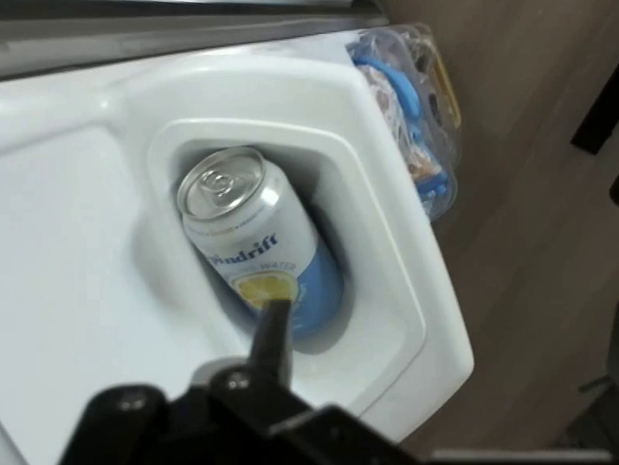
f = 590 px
Q1. Work out how far the surface at (369, 259) is from the camera's viewpoint. Use centimeters. A rough figure will do. Digits only.
A1. 38

Q2. Does the camera see the surface at (208, 338) from a shorter distance than the surface at (243, 421)?
A2. No

Q3. Depth estimate for the surface at (593, 414), please. Use centimeters. A rough figure will do. Digits only.
A3. 202

Q4. For this image, determine the depth of the surface at (397, 109). Use centimeters. A rough figure will do. Digits only.
A4. 88

Q5. The surface at (404, 91) closer than the surface at (579, 405)?
A5. Yes

